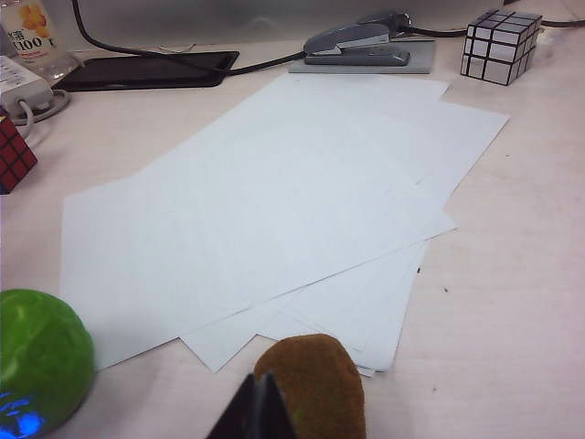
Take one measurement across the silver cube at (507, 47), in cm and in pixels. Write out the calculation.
Physical size ≈ 7.9 cm
Endpoints: (465, 38), (534, 53)
Size in pixels = √((534 − 465)² + (53 − 38)²) = 71 px
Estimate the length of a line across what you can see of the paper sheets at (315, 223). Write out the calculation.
Physical size ≈ 34.5 cm
Endpoints: (62, 217), (456, 227)
Size in pixels = √((456 − 62)² + (227 − 217)²) = 394 px
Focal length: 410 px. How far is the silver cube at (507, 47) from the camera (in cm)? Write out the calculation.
Distance = focal length × physical size / size in pixels = 410 × 7.9 / 71 = 45.6 cm
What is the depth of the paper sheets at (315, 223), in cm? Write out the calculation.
Distance = focal length × physical size / size in pixels = 410 × 34.5 / 394 = 35.9 cm
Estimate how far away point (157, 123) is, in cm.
49.9
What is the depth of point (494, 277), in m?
0.280
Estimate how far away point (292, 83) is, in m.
0.530
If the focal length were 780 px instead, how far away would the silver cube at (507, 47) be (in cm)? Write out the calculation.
Distance = focal length × physical size / size in pixels = 780 × 7.9 / 71 = 86.8 cm
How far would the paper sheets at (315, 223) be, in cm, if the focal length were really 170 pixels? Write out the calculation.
Distance = focal length × physical size / size in pixels = 170 × 34.5 / 394 = 14.9 cm
